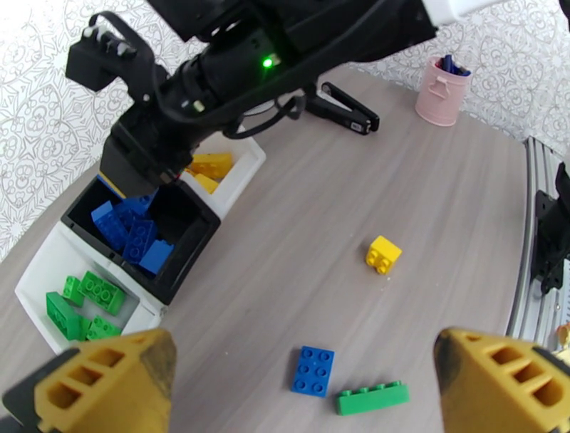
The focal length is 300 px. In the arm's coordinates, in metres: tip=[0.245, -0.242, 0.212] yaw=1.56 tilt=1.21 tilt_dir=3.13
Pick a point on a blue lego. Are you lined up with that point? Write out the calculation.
Blue lego: at (313, 370)
Going straight down, the gripper lands at: (301, 398)
Gap right in the picture ≈ 0.012 m
Gap up in the picture ≈ 0.026 m
Picture right, in the arm's axes = (cos(yaw), sin(yaw)) = (cos(1.56), sin(1.56)) = (0.011, 1.000)
Picture up, in the arm's axes = (-sin(yaw), cos(yaw)) = (-1.000, 0.011)
Move = gap right × picture right + gap up × picture up = 0.012 × (0.011, 1.000) + 0.026 × (-1.000, 0.011) = (-0.026, 0.012) m
New position = tip + move = (0.245, -0.242) + (-0.026, 0.012) = (0.219, -0.230) m
Distance to move = √((-0.026)² + 0.012²) = 0.029 m
Lined up (within 0.02 m)? 0.029 ≥ 0.02, so no
